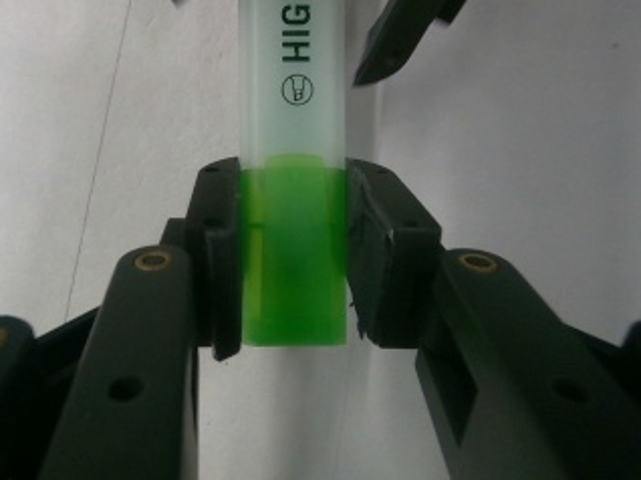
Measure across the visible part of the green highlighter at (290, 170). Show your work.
Physical size ≈ 2.1 cm
Edge pixels: (243, 171), (343, 170)
Apparent size = √((343 - 243)² + (171 - 170)²) = 100 px
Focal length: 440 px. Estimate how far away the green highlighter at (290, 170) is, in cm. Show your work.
Depth = focal length × physical size / apparent size = 440 × 2.1 / 100 = 9.2 cm
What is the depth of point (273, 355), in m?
0.132
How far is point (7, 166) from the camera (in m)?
0.156
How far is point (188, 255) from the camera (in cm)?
8.0
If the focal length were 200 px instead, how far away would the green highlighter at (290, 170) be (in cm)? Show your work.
Depth = focal length × physical size / apparent size = 200 × 2.1 / 100 = 4.2 cm
